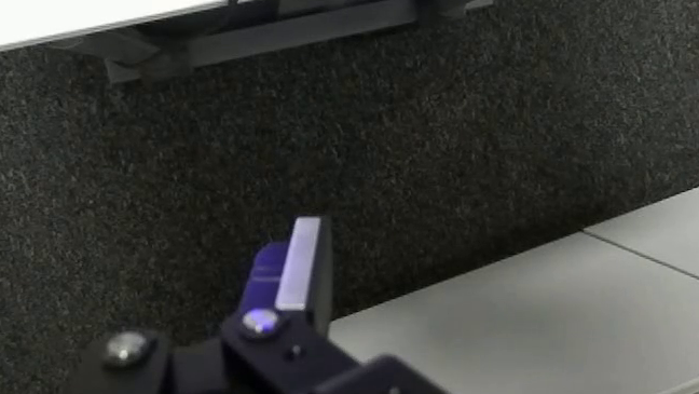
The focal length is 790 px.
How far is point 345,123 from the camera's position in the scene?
4.323 ft

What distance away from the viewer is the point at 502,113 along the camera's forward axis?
133.4cm

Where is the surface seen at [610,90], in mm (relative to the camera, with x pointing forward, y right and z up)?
(1343, 454, 186)

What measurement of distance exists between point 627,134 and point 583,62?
0.499ft

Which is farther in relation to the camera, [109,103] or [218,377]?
[109,103]

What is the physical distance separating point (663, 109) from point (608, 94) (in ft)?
0.349

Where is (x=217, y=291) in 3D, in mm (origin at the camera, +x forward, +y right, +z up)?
(1357, -221, -159)

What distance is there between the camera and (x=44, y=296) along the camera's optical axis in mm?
1347

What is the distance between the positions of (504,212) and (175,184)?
0.558 m

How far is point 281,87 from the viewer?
130.3 centimetres

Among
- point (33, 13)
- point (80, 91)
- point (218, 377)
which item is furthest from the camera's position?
point (80, 91)

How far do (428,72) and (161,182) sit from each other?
479 millimetres

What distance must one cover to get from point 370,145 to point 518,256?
307 millimetres

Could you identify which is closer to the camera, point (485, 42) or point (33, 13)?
point (33, 13)

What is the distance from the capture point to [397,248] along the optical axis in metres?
1.354

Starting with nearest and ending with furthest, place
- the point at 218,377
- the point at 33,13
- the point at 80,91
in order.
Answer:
the point at 218,377 < the point at 33,13 < the point at 80,91

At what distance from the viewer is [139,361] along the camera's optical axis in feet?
0.350

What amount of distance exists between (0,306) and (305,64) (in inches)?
25.15

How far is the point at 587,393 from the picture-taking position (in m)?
0.736

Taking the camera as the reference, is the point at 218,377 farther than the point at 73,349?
No

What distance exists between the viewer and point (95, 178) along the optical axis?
1.316m

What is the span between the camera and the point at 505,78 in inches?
52.18

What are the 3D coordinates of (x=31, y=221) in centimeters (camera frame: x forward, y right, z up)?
(132.3, -51.4, -3.9)
